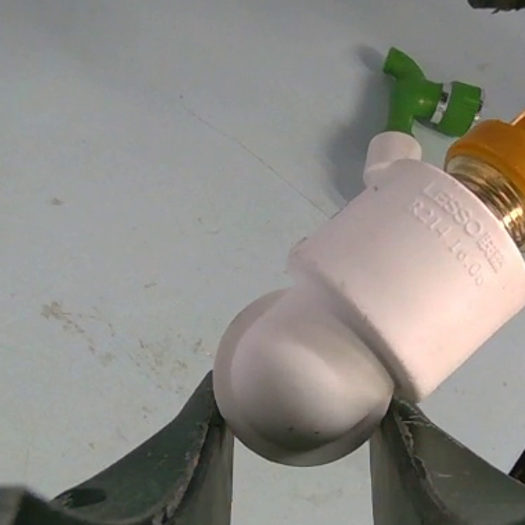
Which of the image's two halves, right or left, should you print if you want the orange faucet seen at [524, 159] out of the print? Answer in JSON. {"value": "left"}
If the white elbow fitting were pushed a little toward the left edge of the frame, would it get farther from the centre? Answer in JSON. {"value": "no"}
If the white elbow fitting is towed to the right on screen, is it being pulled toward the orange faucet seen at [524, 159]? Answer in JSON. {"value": "yes"}
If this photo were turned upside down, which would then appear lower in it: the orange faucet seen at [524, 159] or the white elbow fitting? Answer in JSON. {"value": "the orange faucet"}
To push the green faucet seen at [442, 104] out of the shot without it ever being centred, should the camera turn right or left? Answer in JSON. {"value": "left"}
